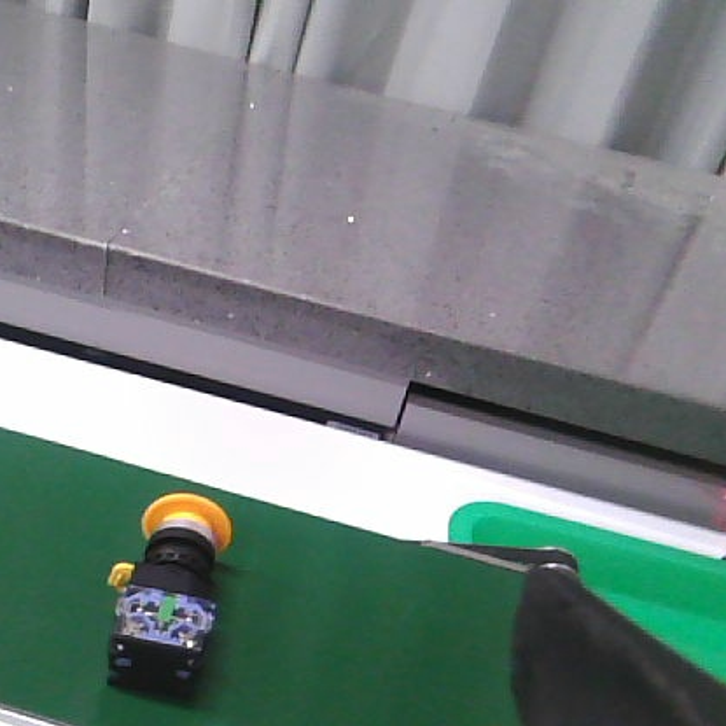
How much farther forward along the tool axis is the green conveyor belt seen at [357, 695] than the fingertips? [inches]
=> 7.1
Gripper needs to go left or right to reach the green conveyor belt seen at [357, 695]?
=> right
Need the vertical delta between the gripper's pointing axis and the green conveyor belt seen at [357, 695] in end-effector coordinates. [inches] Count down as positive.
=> +6.2
